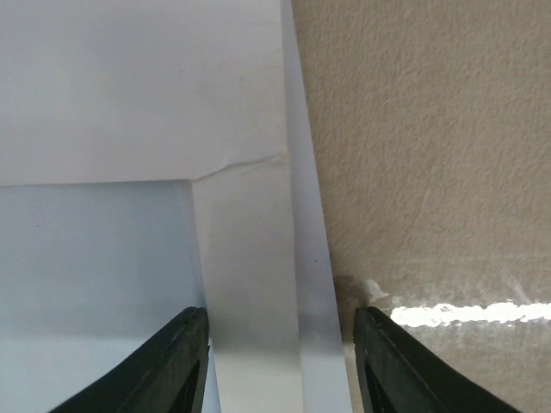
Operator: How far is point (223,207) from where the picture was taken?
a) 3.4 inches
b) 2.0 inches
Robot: a
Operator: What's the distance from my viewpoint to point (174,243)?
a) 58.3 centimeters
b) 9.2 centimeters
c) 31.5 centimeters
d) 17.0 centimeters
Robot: b
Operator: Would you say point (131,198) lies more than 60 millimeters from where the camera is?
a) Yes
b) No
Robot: a
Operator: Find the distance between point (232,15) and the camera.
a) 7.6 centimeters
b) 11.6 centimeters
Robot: a
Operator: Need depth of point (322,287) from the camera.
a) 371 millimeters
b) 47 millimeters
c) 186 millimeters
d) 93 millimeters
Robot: d
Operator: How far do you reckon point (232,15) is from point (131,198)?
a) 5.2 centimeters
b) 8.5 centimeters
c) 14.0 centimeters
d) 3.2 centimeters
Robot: a
